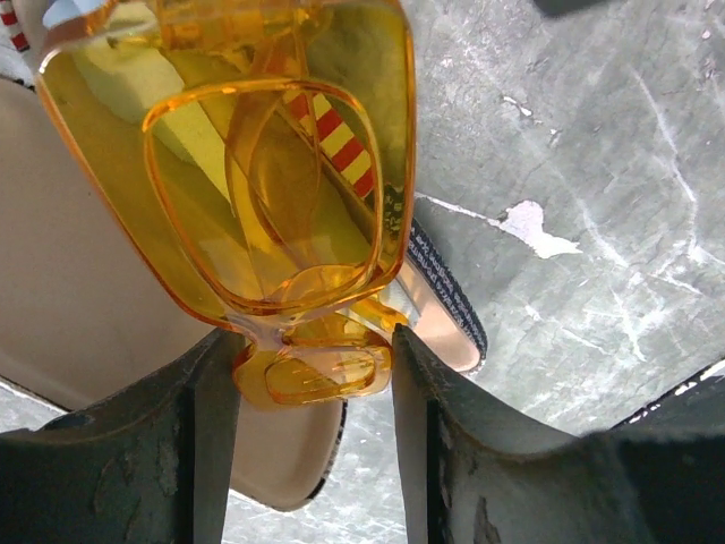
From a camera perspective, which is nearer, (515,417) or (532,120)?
(515,417)

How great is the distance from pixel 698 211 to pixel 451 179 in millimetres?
84

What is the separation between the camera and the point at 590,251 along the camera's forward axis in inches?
6.89

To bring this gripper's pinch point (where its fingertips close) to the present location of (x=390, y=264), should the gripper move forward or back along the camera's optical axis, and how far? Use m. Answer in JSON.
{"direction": "back", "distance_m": 0.056}

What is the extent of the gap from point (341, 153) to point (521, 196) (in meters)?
0.10

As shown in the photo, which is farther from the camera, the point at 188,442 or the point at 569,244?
the point at 569,244

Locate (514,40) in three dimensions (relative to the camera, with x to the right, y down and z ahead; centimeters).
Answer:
(3.8, -5.8, 12.4)

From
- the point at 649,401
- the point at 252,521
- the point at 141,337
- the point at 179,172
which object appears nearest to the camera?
the point at 179,172

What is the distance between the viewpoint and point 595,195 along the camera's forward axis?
158 millimetres

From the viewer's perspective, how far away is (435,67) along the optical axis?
0.419 ft

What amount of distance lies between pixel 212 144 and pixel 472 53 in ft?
0.28

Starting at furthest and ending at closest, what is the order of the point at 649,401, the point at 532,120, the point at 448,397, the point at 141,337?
the point at 649,401 → the point at 532,120 → the point at 141,337 → the point at 448,397

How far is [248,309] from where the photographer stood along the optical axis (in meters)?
0.09

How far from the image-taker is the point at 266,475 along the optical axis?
0.15 metres

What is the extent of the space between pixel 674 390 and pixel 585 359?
0.193ft

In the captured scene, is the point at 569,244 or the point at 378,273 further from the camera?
the point at 569,244

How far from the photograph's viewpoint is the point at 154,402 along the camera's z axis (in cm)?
8.3

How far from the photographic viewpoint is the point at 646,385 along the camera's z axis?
0.24 meters

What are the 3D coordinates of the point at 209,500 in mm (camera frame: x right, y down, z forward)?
(-32, 47, 99)

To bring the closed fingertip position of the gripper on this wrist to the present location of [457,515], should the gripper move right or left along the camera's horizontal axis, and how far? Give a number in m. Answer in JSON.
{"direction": "right", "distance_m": 0.026}

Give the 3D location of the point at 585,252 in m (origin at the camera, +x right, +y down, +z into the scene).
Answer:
(0.078, -0.007, 0.175)

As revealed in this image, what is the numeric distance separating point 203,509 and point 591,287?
156 millimetres

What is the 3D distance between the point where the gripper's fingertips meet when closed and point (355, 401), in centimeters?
9.6

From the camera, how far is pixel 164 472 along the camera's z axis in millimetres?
73

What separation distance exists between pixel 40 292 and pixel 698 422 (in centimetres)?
29.9

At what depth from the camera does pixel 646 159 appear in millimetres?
150

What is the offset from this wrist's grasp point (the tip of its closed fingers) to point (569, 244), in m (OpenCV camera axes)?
(0.084, -0.028, 0.023)
